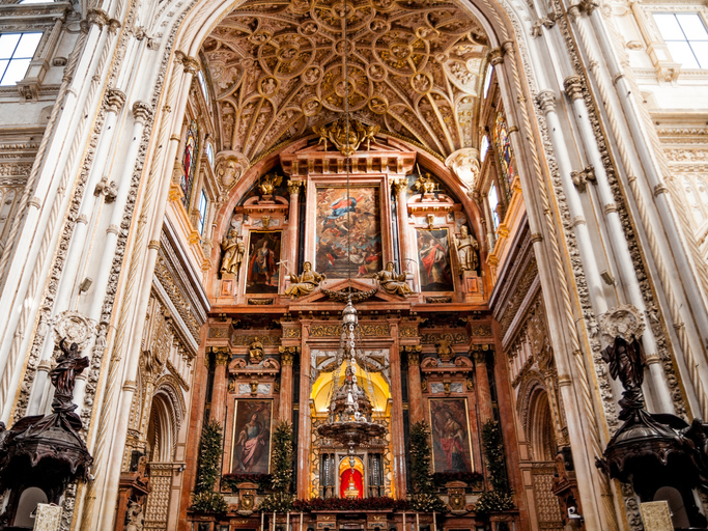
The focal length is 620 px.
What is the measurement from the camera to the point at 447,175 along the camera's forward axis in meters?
21.1

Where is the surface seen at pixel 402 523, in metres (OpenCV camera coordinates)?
(1.20, 6.37, 15.24)

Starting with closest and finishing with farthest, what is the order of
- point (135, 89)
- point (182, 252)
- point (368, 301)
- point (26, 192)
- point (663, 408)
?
point (663, 408)
point (26, 192)
point (135, 89)
point (182, 252)
point (368, 301)

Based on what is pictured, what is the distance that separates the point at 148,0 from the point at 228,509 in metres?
12.5

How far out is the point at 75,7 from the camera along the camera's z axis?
48.9ft

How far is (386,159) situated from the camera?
2102cm

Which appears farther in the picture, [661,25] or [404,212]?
[404,212]

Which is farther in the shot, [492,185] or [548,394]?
[492,185]

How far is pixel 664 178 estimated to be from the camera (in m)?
10.2

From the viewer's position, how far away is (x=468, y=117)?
20.3m

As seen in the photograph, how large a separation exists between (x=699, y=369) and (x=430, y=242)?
12.3m

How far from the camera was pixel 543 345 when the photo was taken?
13.6 meters

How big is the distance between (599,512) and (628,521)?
1.29 ft

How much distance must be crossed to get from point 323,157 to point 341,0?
16.8 feet

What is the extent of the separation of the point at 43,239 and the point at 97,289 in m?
1.19

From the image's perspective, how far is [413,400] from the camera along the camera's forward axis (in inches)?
679

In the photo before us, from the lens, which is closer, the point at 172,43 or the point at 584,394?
the point at 584,394

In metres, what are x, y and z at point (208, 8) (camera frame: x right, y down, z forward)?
(-3.40, -6.00, 14.39)

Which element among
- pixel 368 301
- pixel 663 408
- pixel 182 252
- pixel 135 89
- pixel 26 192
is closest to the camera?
pixel 663 408

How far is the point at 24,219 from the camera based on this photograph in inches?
390

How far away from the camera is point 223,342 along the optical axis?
18.0 meters

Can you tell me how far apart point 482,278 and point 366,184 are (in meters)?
5.21

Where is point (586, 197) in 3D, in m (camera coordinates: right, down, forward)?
(3.99, -1.17, 10.62)
